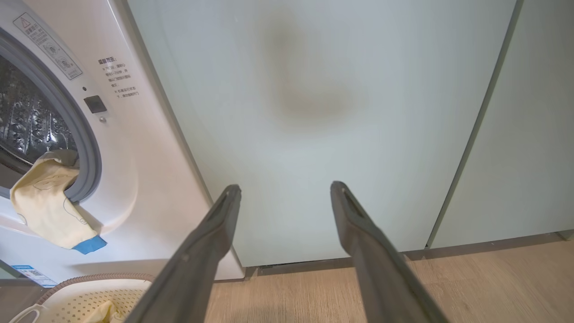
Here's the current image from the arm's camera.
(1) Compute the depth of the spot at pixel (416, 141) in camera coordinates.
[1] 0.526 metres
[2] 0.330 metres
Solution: 2
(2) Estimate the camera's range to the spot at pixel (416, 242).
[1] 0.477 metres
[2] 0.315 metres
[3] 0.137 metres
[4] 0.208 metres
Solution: 1
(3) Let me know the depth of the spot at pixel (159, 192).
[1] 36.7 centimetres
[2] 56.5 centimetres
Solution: 1
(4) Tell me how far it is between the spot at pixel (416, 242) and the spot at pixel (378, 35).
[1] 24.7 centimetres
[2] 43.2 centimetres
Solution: 2
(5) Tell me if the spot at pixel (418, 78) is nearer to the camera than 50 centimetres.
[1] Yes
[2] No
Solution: 1
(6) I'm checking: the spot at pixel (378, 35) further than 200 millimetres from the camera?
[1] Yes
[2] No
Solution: 1
